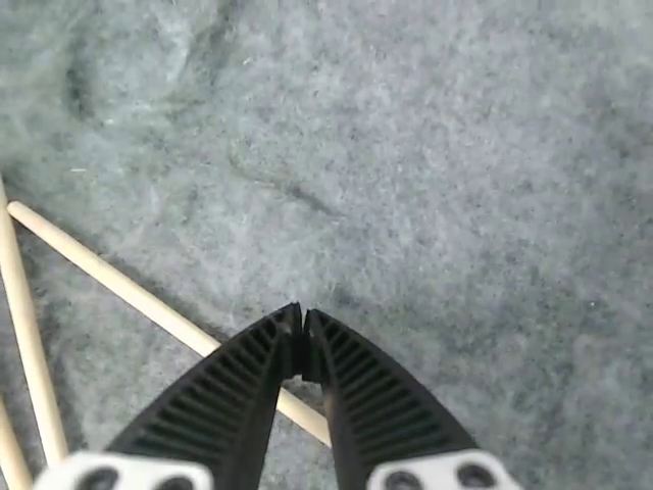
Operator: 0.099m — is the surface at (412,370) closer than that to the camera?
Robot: no
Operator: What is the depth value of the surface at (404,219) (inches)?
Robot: 5.5in or so.
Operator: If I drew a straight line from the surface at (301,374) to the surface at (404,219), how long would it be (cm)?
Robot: That's roughly 5.5cm.
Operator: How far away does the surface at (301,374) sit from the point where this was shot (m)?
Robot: Depth: 0.124m.
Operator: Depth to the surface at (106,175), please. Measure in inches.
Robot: Approximately 5.8in.
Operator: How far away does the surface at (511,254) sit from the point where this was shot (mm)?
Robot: The surface at (511,254) sits about 137mm away.
